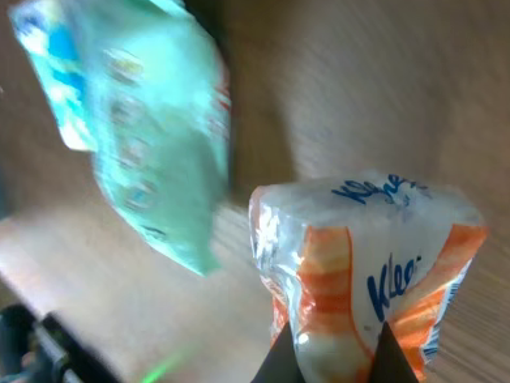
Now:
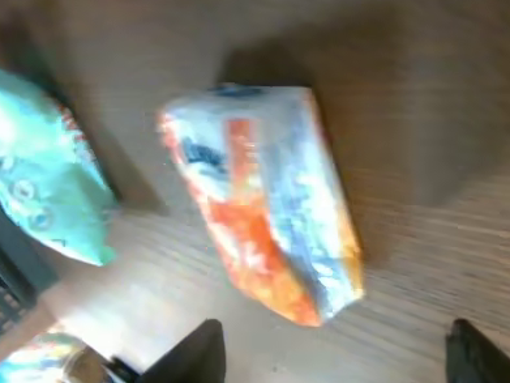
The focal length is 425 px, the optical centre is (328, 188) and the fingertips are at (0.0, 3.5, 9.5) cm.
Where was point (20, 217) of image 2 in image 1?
[113, 186]
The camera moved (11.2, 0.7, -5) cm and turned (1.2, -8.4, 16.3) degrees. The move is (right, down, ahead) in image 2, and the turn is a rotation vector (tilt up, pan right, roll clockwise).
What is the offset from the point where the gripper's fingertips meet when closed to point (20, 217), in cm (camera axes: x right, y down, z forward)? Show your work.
Same point in image 1: (113, 186)
Lens distortion: small
Corrected for the turn = (113, 186) rotated by (-1.2, 8.4, -16.3) degrees = (194, 243)
Disparity in x = 194 - 20 = 174 px
Pixels from centre = 194 - 328 = -134 px
Depth = (focal length × move right - pixels from centre × move ahead) / disparity = (425 × 11.2 - (-134) × (-5)) / 174 = (4760 - 670) / 174 = 4090 / 174 = 23.5 cm
Right of the camera ≈ -17.3 cm
Down from the camera ≈ 1.7 cm
From the fingertips = (right, down, depth) - fingertips = (-17.3, 1.7, 23.5) - (0.0, 3.5, 9.5) = (-17.3, -1.8, 14.0) cm
Between the fingers? no
